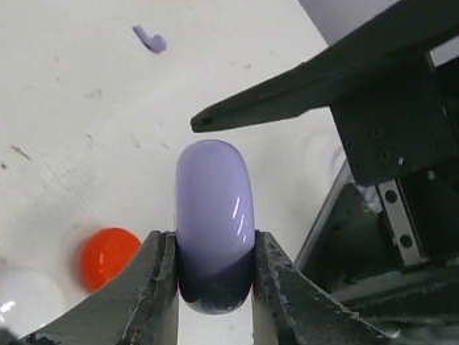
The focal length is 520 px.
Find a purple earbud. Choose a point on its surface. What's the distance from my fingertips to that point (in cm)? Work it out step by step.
Where the fingertips would meet: pixel (217, 243), depth ~ 14.9 cm
Purple earbud: pixel (215, 213), depth ~ 12.8 cm
Ahead = object depth - fingertip depth = 12.8 - 14.9 = -2.1 cm
Right of the fingertips ~ -0.1 cm
Down from the fingertips ~ -1.0 cm
Total distance = sqrt(ahead**2 + right**2 + down**2) = sqrt((-2.1)**2 + (-0.1)**2 + (-1.0)**2) = 2.3 cm
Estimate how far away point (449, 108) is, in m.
0.195
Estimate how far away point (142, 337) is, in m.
0.079
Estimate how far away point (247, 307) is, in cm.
43.8
